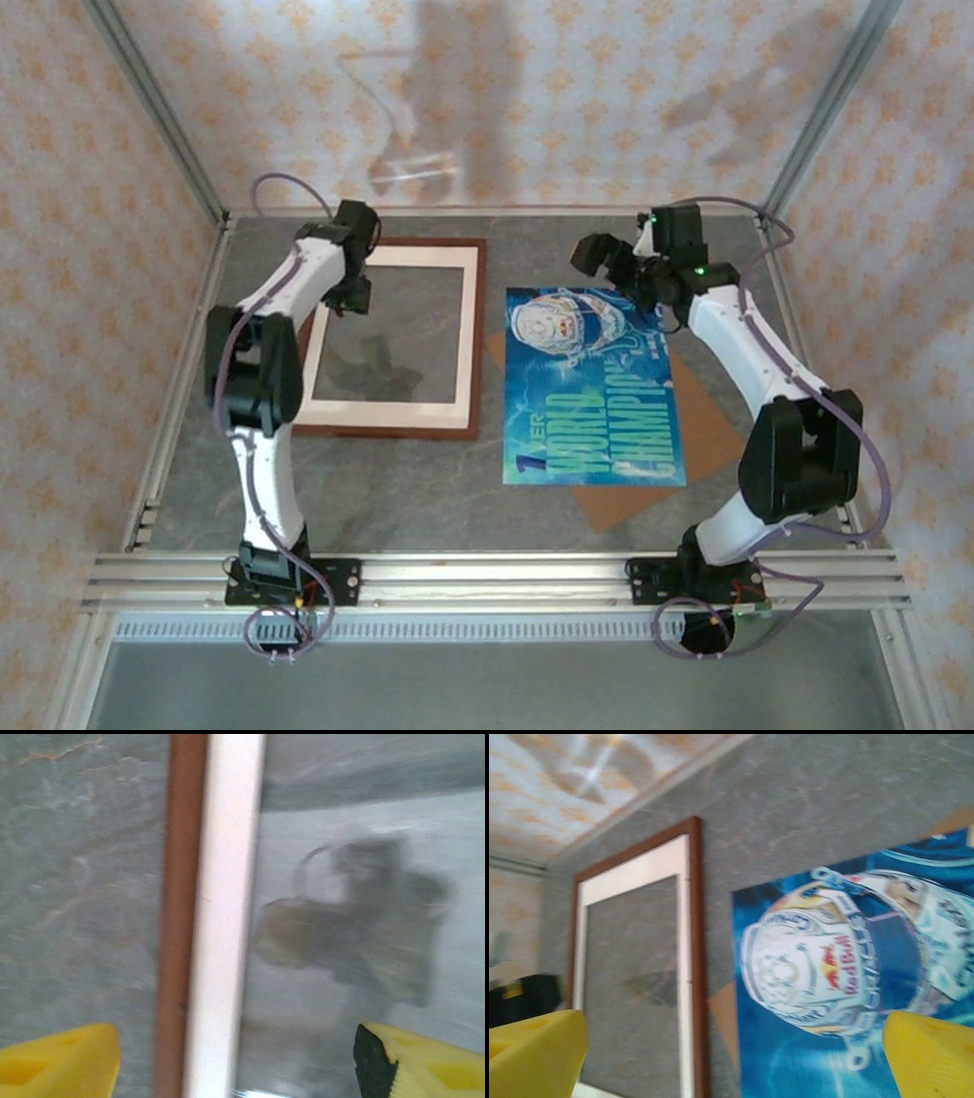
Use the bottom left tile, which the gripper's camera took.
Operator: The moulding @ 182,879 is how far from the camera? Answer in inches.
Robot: Depth: 6.7 in.
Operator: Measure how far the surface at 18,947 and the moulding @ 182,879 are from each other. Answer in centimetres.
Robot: The distance is about 14.7 cm.
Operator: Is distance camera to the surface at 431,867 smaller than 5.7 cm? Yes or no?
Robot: no
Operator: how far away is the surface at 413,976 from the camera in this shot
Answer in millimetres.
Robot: Approximately 143 mm.
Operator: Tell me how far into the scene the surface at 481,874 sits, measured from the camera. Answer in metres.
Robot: It's 0.130 m away.
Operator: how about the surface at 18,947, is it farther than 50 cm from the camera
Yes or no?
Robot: no
